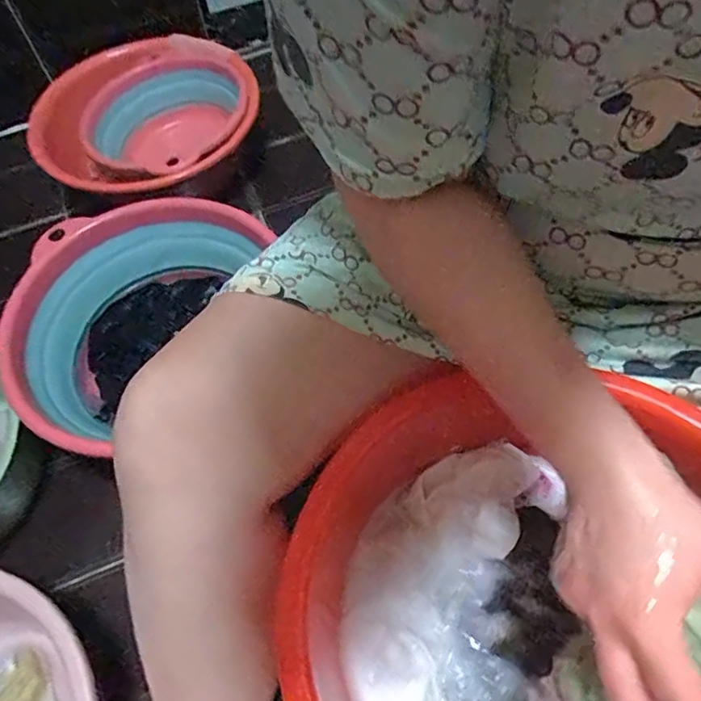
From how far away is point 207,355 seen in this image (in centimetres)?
37.0

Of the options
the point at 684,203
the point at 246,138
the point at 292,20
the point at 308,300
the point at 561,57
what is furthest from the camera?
the point at 246,138

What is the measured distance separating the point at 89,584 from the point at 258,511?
0.36 meters

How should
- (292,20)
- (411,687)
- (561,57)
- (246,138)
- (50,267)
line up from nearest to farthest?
(561,57) → (292,20) → (411,687) → (50,267) → (246,138)

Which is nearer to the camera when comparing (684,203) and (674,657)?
(674,657)

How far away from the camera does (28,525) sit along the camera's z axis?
2.326 feet

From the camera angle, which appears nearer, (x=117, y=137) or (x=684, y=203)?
(x=684, y=203)

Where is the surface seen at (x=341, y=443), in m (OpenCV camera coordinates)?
(-0.007, 0.070, 0.416)

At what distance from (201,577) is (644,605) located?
281 millimetres

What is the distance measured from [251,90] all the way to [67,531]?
0.70 meters

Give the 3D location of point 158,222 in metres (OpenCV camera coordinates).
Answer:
(-0.277, -0.185, 0.804)

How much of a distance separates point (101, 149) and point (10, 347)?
0.40 m

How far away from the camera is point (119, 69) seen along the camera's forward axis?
37.46 inches

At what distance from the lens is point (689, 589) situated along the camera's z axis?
27.3 cm

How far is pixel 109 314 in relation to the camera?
0.79 metres

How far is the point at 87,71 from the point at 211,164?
301mm

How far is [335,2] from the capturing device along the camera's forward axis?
24.4 cm

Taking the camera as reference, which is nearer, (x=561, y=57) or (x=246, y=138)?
(x=561, y=57)

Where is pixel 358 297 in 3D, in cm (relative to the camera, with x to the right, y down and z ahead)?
(0.6, -3.9, 40.9)

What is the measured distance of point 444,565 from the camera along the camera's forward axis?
0.49 meters

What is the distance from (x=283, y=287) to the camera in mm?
400

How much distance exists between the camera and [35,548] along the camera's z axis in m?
0.72

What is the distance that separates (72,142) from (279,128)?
33.4 cm
